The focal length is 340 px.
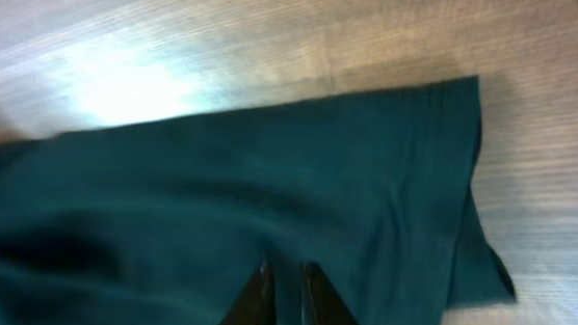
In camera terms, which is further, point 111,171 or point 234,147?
point 111,171

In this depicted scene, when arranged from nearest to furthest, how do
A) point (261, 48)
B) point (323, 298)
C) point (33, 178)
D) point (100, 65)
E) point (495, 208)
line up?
point (323, 298) → point (495, 208) → point (261, 48) → point (100, 65) → point (33, 178)

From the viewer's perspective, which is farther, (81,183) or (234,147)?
(81,183)

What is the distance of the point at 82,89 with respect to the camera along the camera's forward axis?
0.759 ft

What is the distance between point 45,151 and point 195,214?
0.428ft

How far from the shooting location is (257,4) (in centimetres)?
18.3

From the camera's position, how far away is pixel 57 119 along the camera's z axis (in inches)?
9.55

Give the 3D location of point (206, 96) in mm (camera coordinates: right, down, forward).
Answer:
(-49, -40, 201)

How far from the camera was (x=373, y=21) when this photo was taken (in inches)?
6.48

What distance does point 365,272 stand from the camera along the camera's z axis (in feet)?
0.608

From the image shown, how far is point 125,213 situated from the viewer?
233 millimetres

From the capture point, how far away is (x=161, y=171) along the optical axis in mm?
218

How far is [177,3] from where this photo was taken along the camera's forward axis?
0.198 m

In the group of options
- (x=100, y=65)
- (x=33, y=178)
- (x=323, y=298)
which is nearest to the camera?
(x=323, y=298)

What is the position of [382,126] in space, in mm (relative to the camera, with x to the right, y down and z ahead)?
(47, -19, 170)

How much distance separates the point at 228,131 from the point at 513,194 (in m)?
0.151

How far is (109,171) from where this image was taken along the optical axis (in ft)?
0.754

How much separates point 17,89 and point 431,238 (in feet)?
0.992

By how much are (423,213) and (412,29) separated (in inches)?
3.58

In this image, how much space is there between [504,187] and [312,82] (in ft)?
0.352

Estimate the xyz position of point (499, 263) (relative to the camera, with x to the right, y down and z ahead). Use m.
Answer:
(0.103, 0.049, 0.163)

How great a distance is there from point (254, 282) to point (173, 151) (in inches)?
6.07

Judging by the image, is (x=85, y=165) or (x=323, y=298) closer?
(x=323, y=298)
